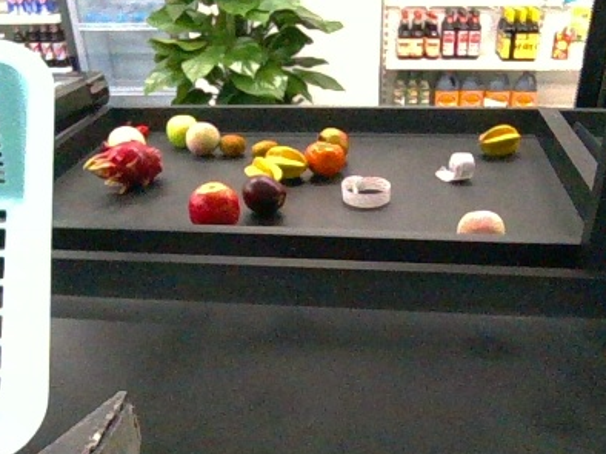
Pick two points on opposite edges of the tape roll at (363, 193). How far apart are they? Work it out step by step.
True size ~ 9.4 cm
Edge pixels: (342, 192), (389, 192)
Size in the image = 389 - 342 = 47 px
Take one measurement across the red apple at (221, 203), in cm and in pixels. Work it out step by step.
True size ~ 8.8 cm
Edge pixels: (189, 203), (239, 203)
Size in the image = 239 - 189 = 50 px
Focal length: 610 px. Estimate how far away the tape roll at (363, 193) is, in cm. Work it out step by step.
Depth = focal length * true size / size in the image = 610 * 9.4 / 47 = 122.0 cm
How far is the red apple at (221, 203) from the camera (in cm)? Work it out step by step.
Depth = focal length * true size / size in the image = 610 * 8.8 / 50 = 107.4 cm
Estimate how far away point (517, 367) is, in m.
0.788
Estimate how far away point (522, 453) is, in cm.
66.7
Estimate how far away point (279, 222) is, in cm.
115.3
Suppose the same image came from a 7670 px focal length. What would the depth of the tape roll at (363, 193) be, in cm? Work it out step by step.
Depth = focal length * true size / size in the image = 7670 * 9.4 / 47 = 1534.0 cm
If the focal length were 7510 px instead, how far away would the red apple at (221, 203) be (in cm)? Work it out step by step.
Depth = focal length * true size / size in the image = 7510 * 8.8 / 50 = 1321.8 cm
